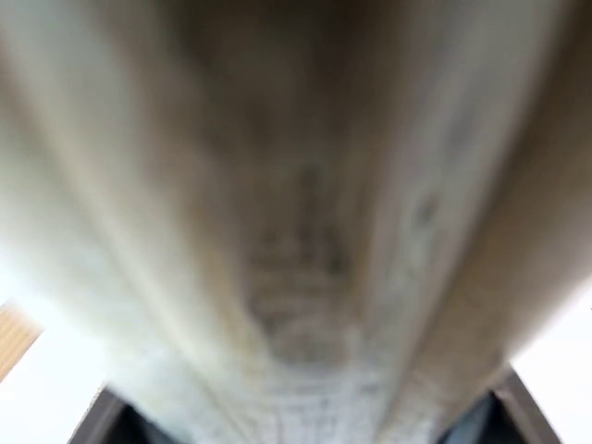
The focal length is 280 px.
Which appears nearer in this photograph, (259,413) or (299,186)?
(299,186)

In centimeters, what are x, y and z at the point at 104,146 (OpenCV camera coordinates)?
(-2.4, -1.1, 3.4)

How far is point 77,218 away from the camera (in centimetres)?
3.9

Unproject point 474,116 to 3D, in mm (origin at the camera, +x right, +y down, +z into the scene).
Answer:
(18, -13, 30)

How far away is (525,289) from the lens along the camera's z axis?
40 millimetres

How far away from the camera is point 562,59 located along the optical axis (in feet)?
0.09

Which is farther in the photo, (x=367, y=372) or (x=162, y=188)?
(x=367, y=372)

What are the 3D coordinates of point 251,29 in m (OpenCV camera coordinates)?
(-0.005, -0.021, 0.028)

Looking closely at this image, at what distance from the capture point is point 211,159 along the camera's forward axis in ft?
0.10

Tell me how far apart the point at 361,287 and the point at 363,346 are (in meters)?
0.02

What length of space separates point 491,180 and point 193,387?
0.07 meters

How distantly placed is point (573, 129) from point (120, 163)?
0.05m

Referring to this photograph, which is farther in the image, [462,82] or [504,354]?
[504,354]

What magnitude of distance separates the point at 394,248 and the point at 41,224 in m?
0.06

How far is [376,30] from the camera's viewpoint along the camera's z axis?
0.086ft

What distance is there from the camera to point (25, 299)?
58 mm

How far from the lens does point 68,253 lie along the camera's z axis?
0.136ft

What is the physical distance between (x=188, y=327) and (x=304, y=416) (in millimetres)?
34

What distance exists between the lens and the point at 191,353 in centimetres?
6.3

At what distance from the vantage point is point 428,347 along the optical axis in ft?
0.20

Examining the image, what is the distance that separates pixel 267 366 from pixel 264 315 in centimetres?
1.9
